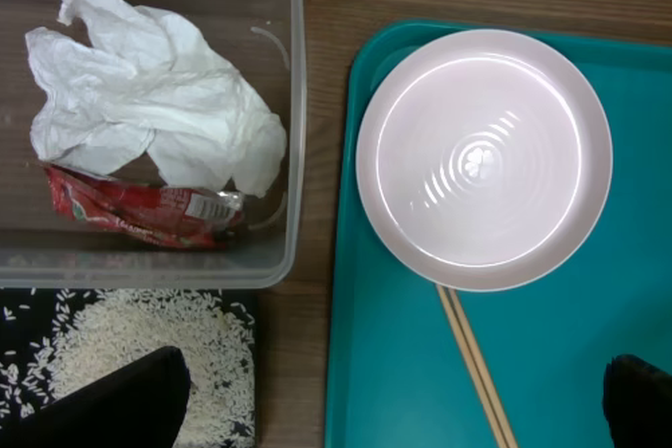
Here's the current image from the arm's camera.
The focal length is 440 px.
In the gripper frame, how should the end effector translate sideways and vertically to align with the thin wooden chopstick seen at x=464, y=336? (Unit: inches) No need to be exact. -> right by 2 inches; down by 6 inches
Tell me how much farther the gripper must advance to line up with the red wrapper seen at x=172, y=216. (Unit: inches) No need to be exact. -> 8 inches
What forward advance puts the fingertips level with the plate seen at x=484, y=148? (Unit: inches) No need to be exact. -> 10 inches
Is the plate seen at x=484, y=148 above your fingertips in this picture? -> yep
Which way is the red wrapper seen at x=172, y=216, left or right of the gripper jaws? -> left
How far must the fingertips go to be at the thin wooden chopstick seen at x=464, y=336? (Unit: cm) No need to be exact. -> 26 centimeters
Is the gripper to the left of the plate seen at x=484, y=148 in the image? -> yep
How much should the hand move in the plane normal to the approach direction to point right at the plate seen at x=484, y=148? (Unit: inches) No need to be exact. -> right by 3 inches; down by 1 inch
